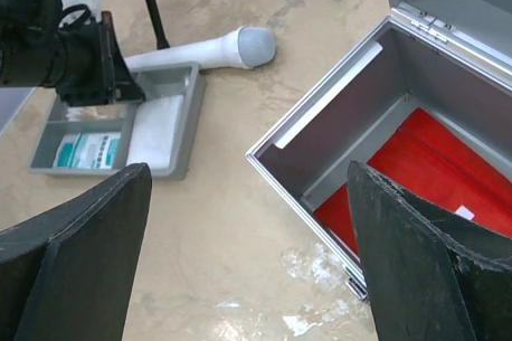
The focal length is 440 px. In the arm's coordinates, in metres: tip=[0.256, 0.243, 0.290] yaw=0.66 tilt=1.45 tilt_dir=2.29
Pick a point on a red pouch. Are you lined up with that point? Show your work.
Red pouch: at (442, 174)
Where the gripper would land if lowered vertically: (387, 303)
Error right in the image ≈ 0.063 m
Error up in the image ≈ 0.085 m
Image right, in the arm's axes = (cos(yaw), sin(yaw)) = (cos(0.66), sin(0.66)) = (0.790, 0.613)
Image up, in the arm's axes = (-sin(yaw), cos(yaw)) = (-0.613, 0.790)
Move = error right * image right + error up * image up = 0.063 * (0.790, 0.613) + 0.085 * (-0.613, 0.790) = (-0.002, 0.106) m
Goal = tip + move = (0.256, 0.243) + (-0.002, 0.106) = (0.254, 0.349) m
Length of the move = sqrt((-0.002)^2 + 0.106^2) = 0.106 m
Lined up (within 0.02 m)? 0.106 >= 0.02, so no
